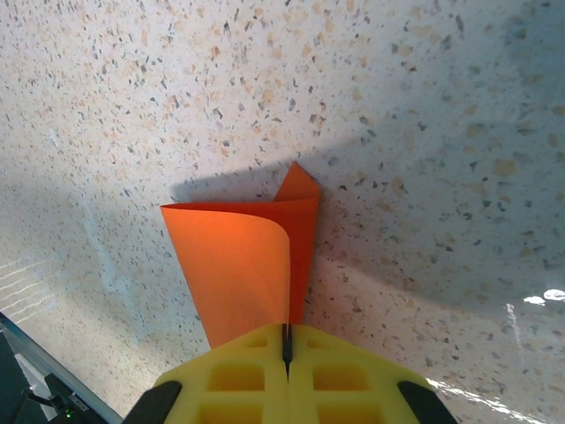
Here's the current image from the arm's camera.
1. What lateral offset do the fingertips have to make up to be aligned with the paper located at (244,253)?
Probably 1.6 centimetres left.
